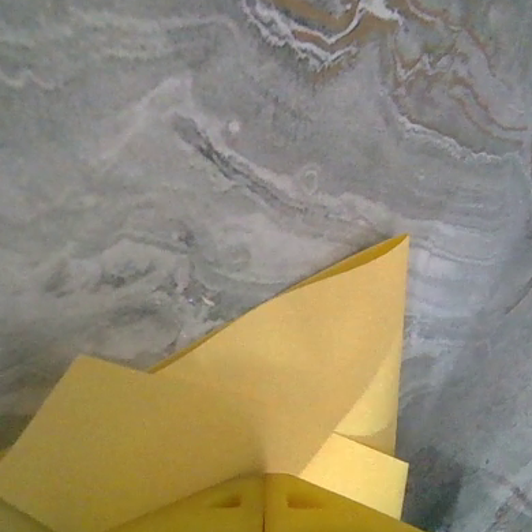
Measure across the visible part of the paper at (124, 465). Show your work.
Actual size ≈ 2.1 cm
Edges: (108, 528), (149, 375)
Apparent size = √((149 - 108)² + (528 - 375)²) = 158 px
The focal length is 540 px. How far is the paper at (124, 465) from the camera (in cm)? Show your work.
Depth = focal length × actual size / apparent size = 540 × 2.1 / 158 = 7.2 cm
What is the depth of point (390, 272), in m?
0.10
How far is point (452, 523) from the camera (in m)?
0.18
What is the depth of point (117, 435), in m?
0.07
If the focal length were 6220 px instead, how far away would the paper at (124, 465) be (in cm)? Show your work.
Depth = focal length × actual size / apparent size = 6220 × 2.1 / 158 = 82.7 cm
